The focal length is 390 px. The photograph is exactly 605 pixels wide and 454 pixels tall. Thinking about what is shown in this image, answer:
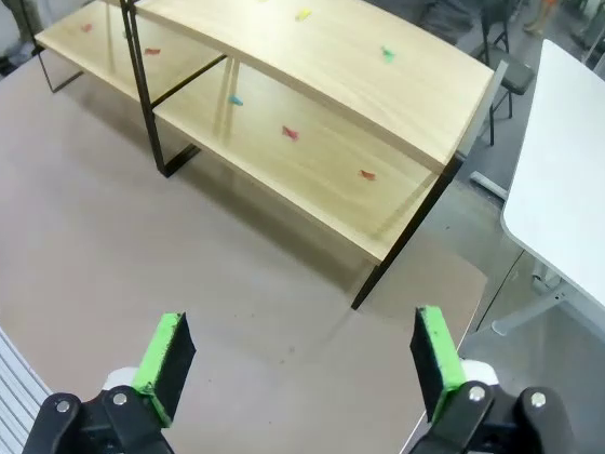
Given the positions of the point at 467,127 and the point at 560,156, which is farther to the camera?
the point at 560,156

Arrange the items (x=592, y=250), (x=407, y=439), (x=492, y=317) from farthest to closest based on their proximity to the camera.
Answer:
1. (x=492, y=317)
2. (x=592, y=250)
3. (x=407, y=439)

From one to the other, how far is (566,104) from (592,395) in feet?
4.152

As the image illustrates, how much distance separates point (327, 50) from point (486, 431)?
0.369 meters

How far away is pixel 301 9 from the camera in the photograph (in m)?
0.410

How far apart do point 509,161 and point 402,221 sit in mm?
1871

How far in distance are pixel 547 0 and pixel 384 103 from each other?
4.590 meters

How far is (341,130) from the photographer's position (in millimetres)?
571

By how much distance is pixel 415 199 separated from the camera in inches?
20.60

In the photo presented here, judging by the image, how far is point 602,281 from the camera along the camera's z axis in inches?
27.82

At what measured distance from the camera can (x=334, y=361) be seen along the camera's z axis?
0.551 meters

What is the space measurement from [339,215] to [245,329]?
0.724ft

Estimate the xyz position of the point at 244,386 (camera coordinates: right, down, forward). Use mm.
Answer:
(-80, 225, 515)

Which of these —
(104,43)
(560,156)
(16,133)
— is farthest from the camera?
(560,156)

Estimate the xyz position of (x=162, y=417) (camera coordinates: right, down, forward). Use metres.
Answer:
(-0.040, 0.056, 0.100)

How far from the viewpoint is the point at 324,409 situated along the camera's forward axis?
1.683 ft

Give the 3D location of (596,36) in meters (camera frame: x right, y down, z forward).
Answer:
(3.245, -2.052, 3.012)

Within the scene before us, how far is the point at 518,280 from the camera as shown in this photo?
5.248ft

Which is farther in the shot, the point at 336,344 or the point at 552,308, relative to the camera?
the point at 552,308

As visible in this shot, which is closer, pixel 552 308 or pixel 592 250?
pixel 592 250

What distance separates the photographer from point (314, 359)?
55.0 centimetres

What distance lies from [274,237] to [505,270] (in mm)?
1404

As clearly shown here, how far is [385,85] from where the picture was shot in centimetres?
35.0
